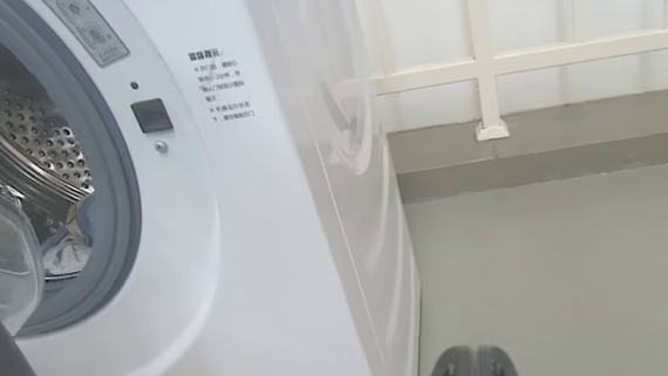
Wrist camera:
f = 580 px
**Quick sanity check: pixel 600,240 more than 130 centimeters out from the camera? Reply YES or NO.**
NO.

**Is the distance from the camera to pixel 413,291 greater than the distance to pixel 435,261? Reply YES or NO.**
NO.

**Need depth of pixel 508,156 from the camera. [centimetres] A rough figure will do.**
106 centimeters.

